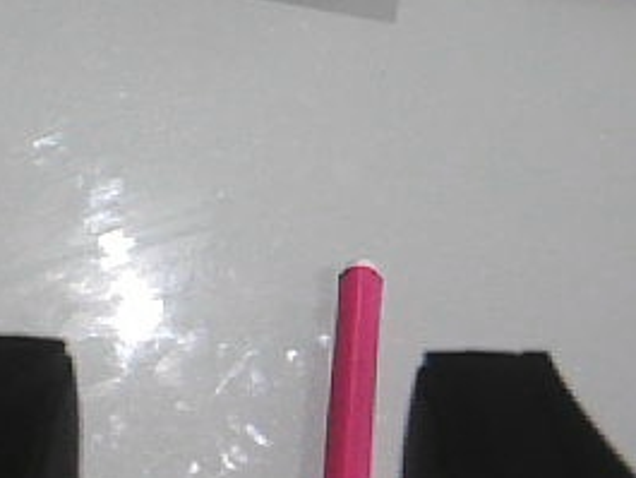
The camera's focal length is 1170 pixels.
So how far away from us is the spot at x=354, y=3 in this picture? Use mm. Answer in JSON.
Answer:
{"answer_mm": 515}
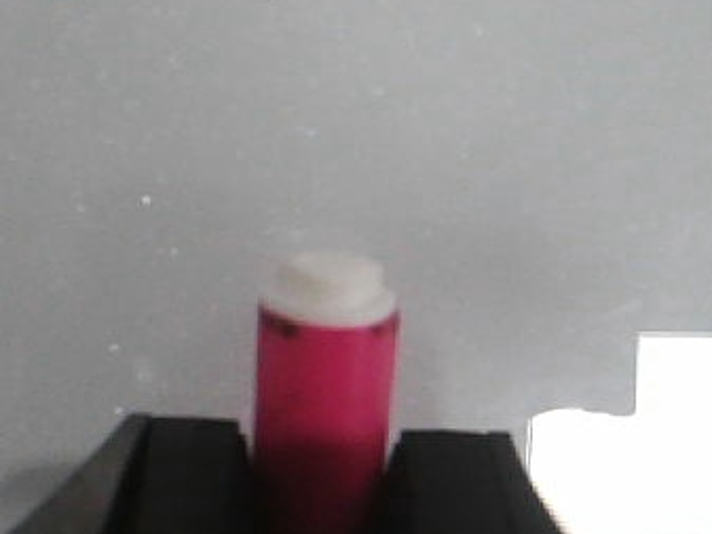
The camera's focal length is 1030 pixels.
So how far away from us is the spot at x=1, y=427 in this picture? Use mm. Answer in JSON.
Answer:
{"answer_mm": 123}
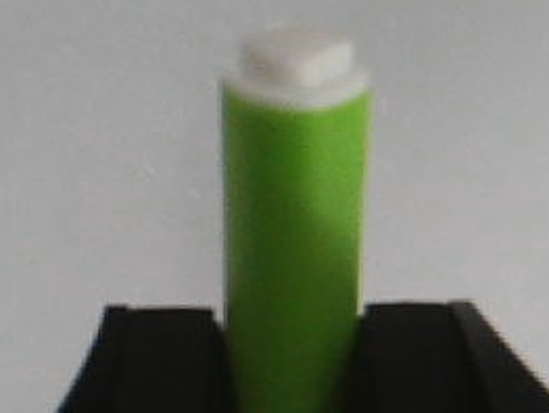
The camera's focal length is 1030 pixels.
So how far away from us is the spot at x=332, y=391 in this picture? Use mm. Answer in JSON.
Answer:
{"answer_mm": 113}
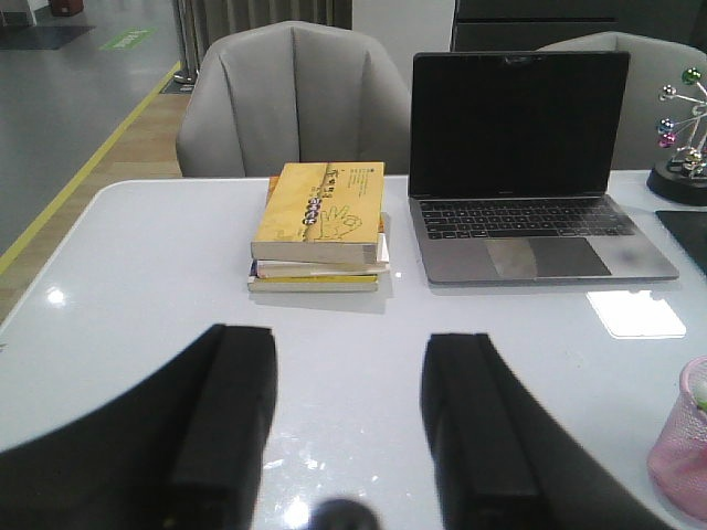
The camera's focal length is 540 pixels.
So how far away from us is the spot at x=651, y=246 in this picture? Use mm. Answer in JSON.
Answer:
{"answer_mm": 706}
